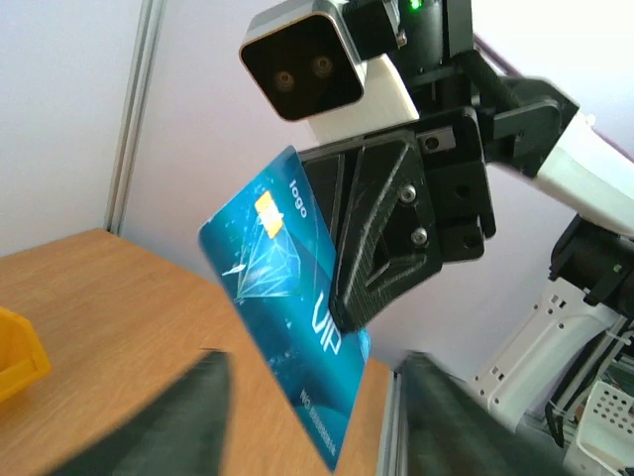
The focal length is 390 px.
gripper-frame up/down to the blue card marked VIP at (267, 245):
2.5 cm up
the blue card marked VIP along-axis offset from the jaw tips:
2.0 cm
the blue card marked VIP L/R of the gripper:
left
